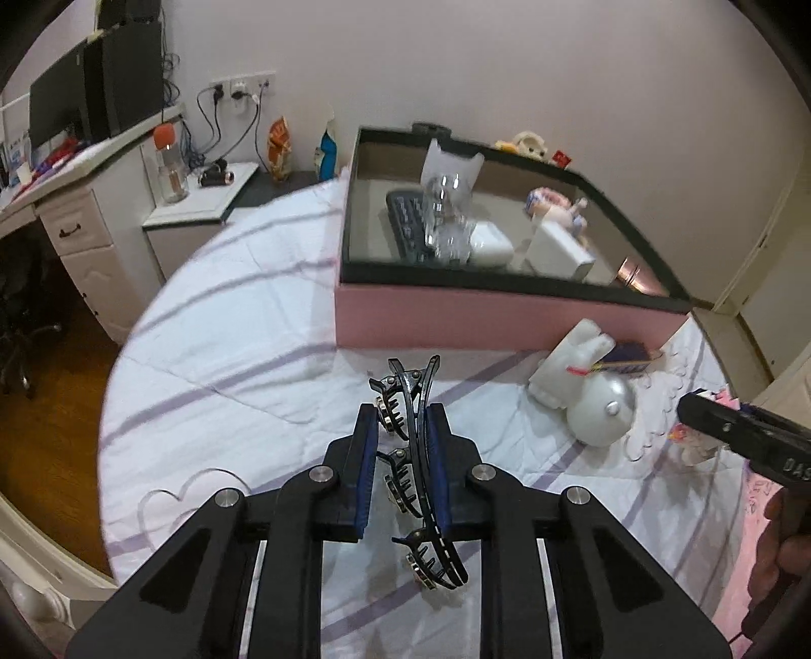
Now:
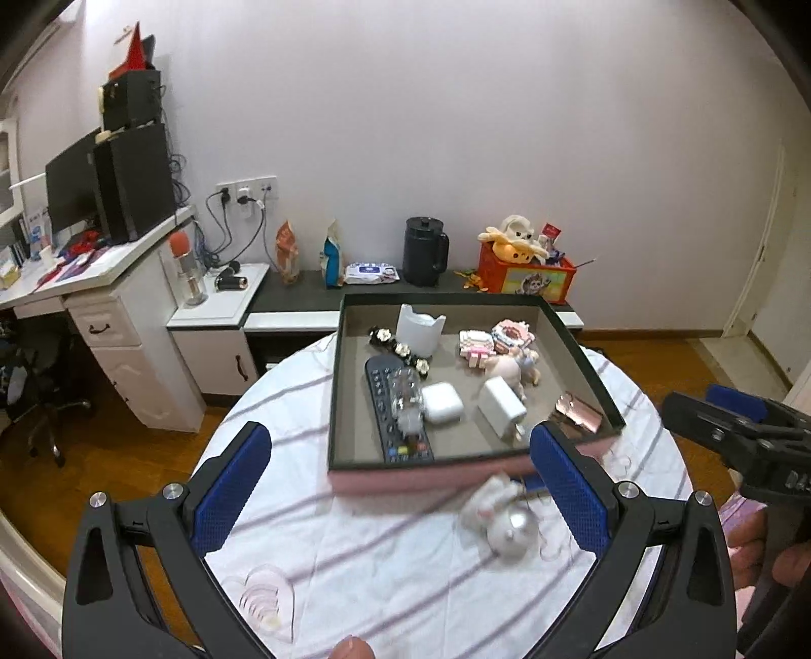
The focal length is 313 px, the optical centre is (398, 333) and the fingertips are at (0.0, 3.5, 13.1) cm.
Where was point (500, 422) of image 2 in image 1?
[564, 268]
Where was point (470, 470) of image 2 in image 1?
[538, 314]
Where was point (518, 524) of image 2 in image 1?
[621, 393]
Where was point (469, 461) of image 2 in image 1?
[541, 288]
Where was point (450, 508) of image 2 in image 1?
[512, 377]
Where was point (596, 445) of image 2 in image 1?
[670, 318]
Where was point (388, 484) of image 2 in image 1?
[425, 322]
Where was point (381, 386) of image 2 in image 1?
[408, 214]
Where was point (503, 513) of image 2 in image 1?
[596, 377]
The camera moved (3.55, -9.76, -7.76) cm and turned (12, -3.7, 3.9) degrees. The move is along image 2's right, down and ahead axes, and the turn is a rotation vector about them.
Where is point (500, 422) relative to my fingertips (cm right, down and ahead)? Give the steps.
Match in image 1: (564, 268)
Lens distortion: too large to triangulate
Depth by eye ≈ 28.7 cm
Right of the camera ≈ 10.0 cm
Down from the camera ≈ 8.7 cm
Offset = (right, down, depth) − fingertips = (10.0, 8.7, 28.7) − (0.0, 3.5, 13.1) = (10.0, 5.2, 15.6) cm
Between the fingers? no
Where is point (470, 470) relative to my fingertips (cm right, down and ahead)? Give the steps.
Match in image 1: (538, 314)
Lens distortion: too large to triangulate
Depth by eye ≈ 23.0 cm
Right of the camera ≈ 5.8 cm
Down from the camera ≈ 11.1 cm
Offset = (right, down, depth) − fingertips = (5.8, 11.1, 23.0) − (0.0, 3.5, 13.1) = (5.8, 7.6, 9.9) cm
Between the fingers? no
